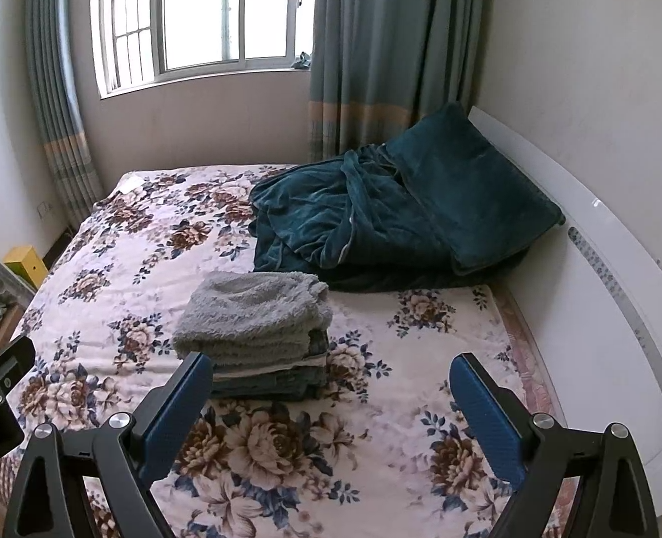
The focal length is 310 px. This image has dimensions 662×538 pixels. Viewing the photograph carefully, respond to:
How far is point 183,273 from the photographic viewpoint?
0.944m

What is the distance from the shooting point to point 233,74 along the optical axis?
1405mm

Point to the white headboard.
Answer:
(633,310)

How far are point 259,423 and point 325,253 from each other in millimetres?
498

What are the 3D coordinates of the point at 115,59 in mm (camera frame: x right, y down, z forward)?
(-1441, -1394, 1304)

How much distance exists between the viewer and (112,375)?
642 mm

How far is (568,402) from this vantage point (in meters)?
0.640

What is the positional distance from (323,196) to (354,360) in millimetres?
580

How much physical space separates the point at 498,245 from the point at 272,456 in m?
0.825

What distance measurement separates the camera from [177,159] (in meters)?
1.714

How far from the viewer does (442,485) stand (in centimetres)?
52.5

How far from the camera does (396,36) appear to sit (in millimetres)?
1227

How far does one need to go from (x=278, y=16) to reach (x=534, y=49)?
133.2 cm

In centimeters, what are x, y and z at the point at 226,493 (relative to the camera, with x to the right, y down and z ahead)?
(-21.7, 46.9, 48.9)

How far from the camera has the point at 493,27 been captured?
1056mm

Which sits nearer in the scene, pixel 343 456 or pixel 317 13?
pixel 343 456

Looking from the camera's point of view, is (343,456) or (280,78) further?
(280,78)
